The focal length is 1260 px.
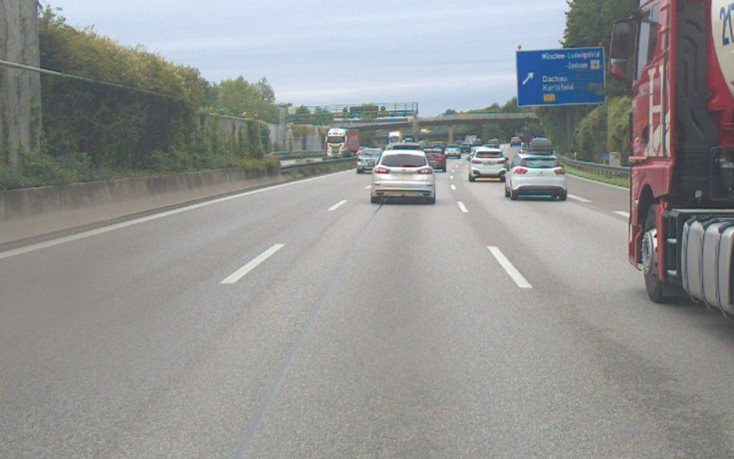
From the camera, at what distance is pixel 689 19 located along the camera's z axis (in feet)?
37.4

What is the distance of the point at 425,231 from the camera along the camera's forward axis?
23.5 m

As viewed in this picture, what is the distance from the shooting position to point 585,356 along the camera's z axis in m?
9.43

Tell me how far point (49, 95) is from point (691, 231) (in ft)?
56.7

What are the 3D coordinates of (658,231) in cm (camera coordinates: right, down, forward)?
(305, 3, 1314)

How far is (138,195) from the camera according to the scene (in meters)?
29.3

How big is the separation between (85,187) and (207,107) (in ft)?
64.2

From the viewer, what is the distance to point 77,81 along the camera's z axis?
2720 centimetres

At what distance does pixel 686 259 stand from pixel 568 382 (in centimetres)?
346

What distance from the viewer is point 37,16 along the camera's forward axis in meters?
25.2

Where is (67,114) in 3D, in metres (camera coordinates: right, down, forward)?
(-6.33, -2.33, 26.97)

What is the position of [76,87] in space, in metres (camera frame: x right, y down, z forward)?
(-6.14, -2.88, 26.86)

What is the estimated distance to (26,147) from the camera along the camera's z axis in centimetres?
2430

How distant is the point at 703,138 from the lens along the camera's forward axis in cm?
1094

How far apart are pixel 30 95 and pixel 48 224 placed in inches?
143

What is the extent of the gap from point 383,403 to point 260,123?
49.0 meters

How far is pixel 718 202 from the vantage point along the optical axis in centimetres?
1135
